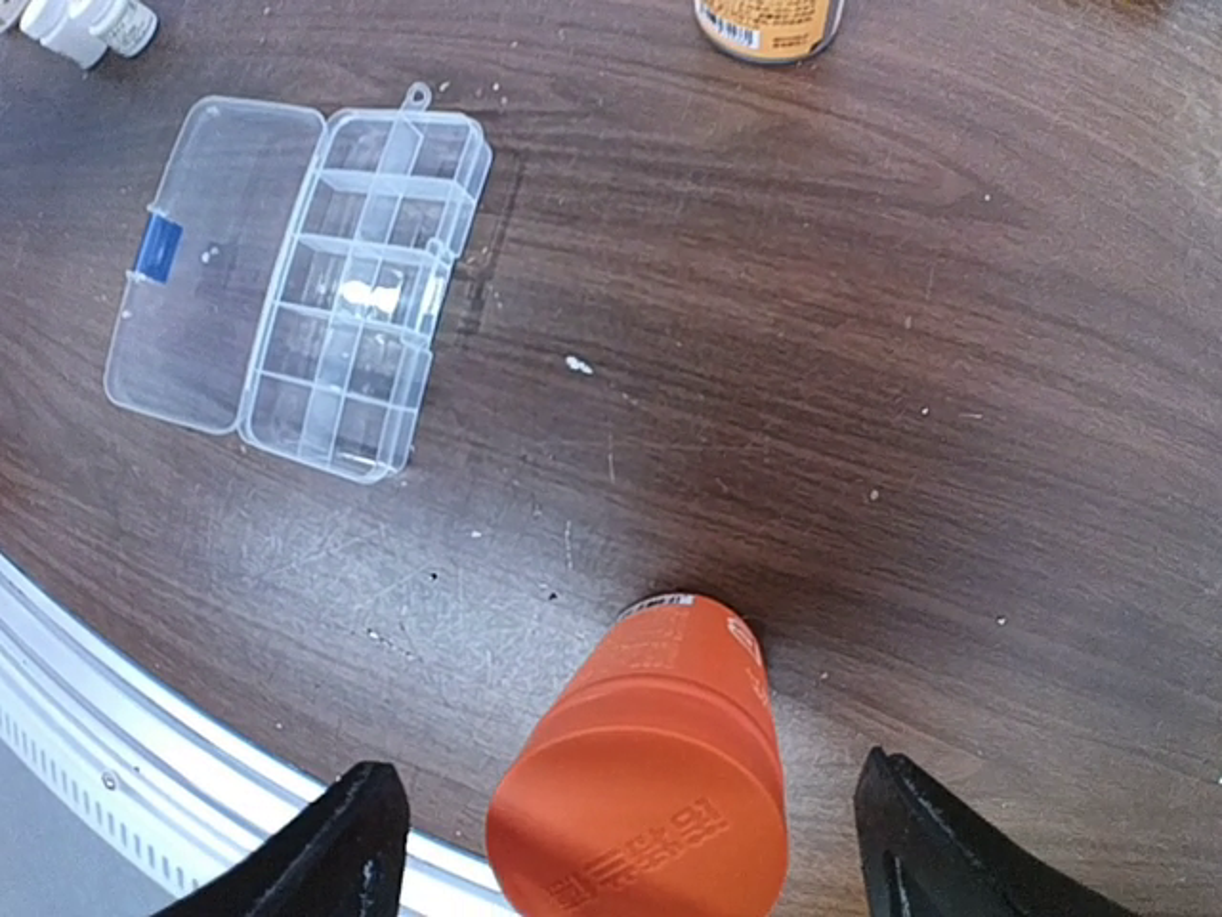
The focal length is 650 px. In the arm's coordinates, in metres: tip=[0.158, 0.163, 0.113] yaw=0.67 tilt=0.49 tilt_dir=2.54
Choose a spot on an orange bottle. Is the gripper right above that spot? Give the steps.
Orange bottle: at (638, 807)
Going straight down, the gripper lands at: (631, 800)
Offset right in the picture ~ 0.001 m
Offset up in the picture ~ 0.000 m
Picture right, in the arm's axes = (cos(yaw), sin(yaw)) = (cos(0.67), sin(0.67)) = (0.784, 0.621)
Picture up, in the arm's axes = (-sin(yaw), cos(yaw)) = (-0.621, 0.784)
Move = offset right * picture right + offset up * picture up = 0.001 * (0.784, 0.621) + 0.000 * (-0.621, 0.784) = (0.001, 0.001) m
Goal = tip + move = (0.158, 0.163) + (0.001, 0.001) = (0.159, 0.164) m
Length of the move = sqrt(0.001**2 + 0.001**2) = 0.001 m
Lined up (within 0.02 m)? 0.001 < 0.02, so yes
